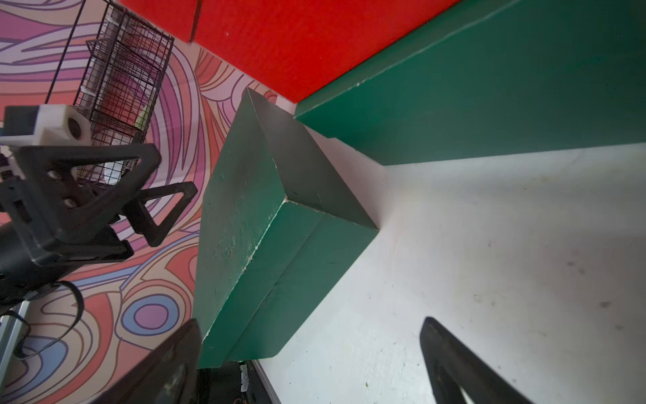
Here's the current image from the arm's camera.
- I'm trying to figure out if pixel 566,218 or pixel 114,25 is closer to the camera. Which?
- Pixel 566,218
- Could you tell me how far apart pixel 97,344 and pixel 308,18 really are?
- Approximately 75.3 cm
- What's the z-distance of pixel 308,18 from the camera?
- Approximately 11.1 cm
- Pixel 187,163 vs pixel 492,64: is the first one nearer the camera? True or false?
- False
